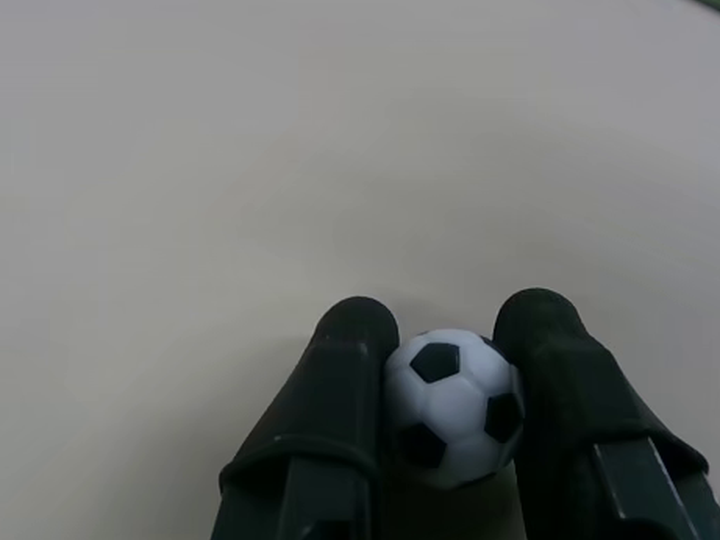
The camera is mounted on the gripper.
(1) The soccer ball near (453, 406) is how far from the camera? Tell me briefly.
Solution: Maybe 2.9 inches.
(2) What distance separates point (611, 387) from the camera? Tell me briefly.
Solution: 2.6 inches, roughly.
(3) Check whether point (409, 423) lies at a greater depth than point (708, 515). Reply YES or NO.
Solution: YES
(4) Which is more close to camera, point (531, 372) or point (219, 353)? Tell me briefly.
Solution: Point (531, 372).
